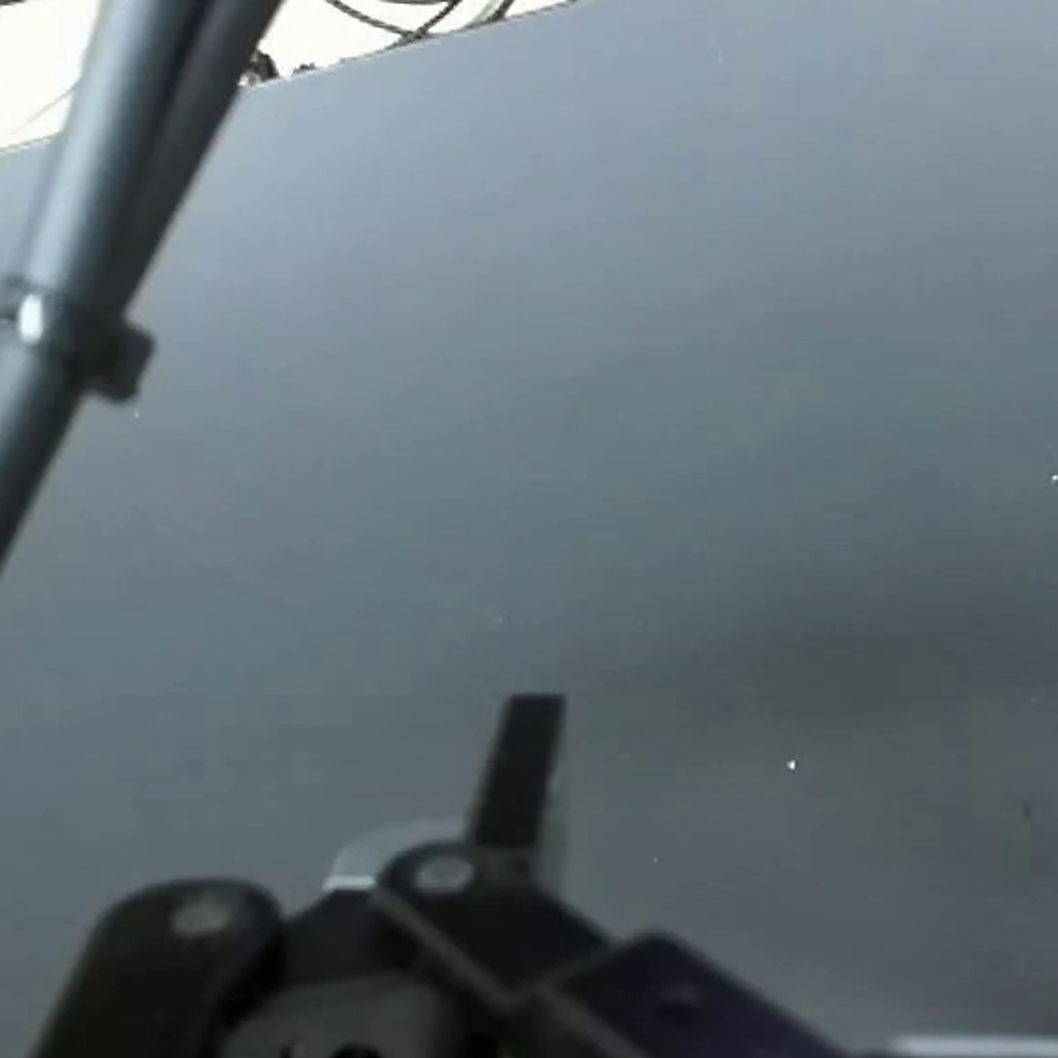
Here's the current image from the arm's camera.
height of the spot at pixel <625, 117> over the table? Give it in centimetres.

About 0.0 cm

